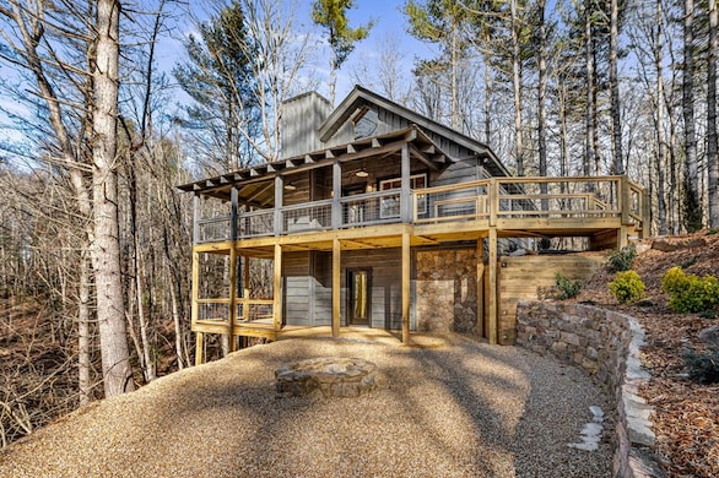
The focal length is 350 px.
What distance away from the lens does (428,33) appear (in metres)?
18.1

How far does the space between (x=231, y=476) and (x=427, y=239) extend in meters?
7.01

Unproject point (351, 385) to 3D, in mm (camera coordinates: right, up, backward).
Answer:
(-105, -2034, -4964)

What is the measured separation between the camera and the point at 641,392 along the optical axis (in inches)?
109

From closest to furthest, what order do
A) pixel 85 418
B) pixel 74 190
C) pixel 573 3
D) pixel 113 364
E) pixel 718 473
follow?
pixel 718 473 < pixel 85 418 < pixel 113 364 < pixel 74 190 < pixel 573 3

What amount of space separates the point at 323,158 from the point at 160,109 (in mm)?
9022

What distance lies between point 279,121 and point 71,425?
14.8m

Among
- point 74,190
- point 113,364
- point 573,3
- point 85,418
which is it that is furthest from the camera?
point 573,3

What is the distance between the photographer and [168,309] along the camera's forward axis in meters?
20.5

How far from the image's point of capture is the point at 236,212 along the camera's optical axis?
11028mm

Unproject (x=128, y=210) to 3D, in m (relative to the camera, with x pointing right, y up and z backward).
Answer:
(-10.83, 1.37, -16.86)

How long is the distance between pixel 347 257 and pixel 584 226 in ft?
21.6

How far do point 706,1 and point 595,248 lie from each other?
510 inches

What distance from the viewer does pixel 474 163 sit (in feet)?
31.8

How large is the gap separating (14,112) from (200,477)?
9.57 meters

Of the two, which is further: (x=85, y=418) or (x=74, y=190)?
(x=74, y=190)

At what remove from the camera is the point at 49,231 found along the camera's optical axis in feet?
29.5

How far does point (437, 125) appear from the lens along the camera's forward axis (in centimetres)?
1012

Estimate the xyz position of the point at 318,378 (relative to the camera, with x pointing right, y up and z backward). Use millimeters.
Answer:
(-569, -1947, -5012)

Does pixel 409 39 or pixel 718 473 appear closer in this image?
pixel 718 473

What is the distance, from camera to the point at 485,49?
54.8 feet

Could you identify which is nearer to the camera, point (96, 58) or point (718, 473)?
point (718, 473)

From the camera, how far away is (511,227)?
7.85 m
